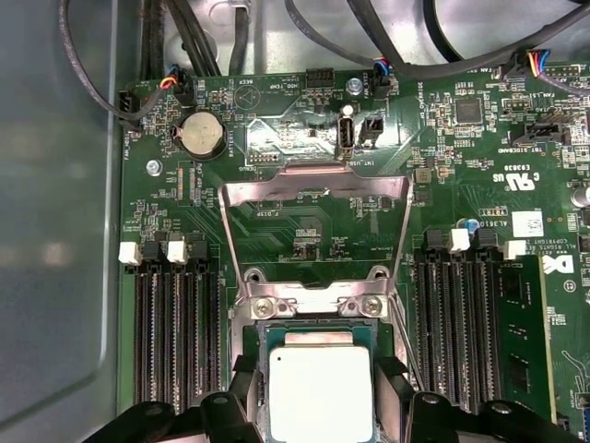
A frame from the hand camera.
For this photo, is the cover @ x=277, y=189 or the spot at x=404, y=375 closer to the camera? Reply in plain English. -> Of the spot at x=404, y=375 and the cover @ x=277, y=189, the one nearer the lens is the spot at x=404, y=375.
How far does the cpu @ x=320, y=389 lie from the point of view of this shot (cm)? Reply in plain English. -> Along the camera's viewing axis, the cpu @ x=320, y=389 is 14.8 cm out.
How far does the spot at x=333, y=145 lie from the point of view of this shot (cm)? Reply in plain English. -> The spot at x=333, y=145 is at a depth of 16.8 cm.
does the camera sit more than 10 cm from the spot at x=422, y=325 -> Yep.
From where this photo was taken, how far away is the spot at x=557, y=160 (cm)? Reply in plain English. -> The range from the camera to the spot at x=557, y=160 is 16.3 cm.
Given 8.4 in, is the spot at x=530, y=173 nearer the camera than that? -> Yep.
